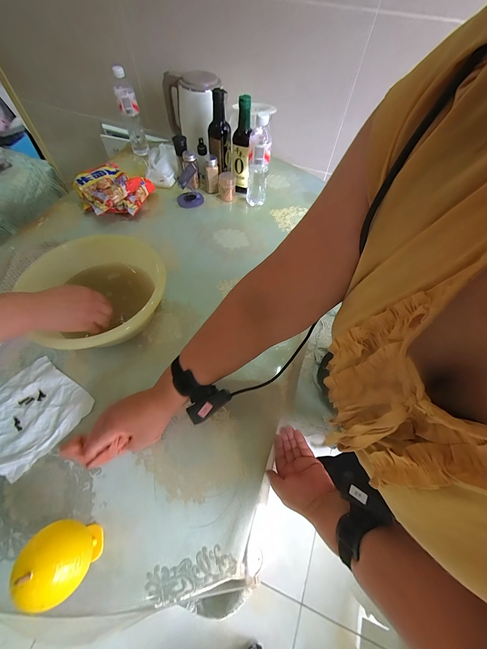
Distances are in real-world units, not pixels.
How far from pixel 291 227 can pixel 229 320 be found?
57.2cm

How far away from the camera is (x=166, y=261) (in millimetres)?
673

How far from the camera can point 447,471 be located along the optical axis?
152 millimetres

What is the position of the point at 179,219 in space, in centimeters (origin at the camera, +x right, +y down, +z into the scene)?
(-20.4, -33.1, 77.9)

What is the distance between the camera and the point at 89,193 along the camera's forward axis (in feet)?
2.42

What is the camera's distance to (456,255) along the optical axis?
0.15 metres

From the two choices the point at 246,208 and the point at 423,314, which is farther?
the point at 246,208

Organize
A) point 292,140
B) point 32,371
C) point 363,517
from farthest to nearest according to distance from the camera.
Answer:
1. point 292,140
2. point 32,371
3. point 363,517

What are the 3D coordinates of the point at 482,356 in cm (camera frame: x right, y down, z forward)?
(14.9, 2.0, 15.4)

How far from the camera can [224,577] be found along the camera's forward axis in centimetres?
36.3

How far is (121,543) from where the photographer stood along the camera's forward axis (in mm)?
377

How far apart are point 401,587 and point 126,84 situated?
143.7 cm

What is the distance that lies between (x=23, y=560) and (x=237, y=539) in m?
0.27

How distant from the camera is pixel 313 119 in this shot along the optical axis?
973 millimetres

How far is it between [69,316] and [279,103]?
38.91 inches

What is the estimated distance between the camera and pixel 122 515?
15.48 inches

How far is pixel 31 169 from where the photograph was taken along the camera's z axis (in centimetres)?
159.9

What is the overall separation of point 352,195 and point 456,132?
2.71 inches

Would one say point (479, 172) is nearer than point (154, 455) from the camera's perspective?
Yes

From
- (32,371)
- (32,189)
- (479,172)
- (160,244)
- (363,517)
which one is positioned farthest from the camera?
(32,189)

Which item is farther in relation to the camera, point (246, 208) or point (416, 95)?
point (246, 208)

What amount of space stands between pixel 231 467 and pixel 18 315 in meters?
0.42

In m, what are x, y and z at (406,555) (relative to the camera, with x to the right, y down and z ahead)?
(0.178, 0.254, 0.270)
